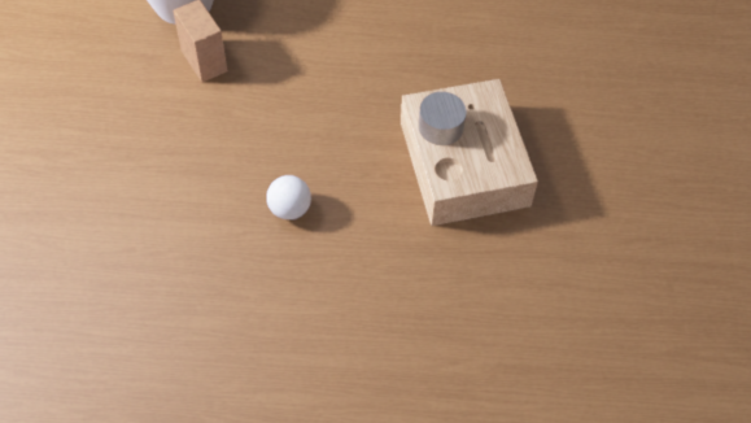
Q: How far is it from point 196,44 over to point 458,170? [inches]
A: about 10.9 in
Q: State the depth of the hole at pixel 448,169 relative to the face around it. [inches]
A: about 0.3 in
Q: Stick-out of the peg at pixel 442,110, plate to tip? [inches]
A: about 1.0 in
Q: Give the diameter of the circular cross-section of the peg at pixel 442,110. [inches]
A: about 1.7 in
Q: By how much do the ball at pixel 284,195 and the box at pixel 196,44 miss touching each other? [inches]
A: about 6.0 in
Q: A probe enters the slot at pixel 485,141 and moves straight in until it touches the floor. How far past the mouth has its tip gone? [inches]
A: about 0.2 in
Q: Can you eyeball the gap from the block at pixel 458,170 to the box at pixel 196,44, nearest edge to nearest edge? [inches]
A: about 7.2 in
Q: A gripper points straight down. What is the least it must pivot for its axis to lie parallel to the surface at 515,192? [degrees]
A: about 1°
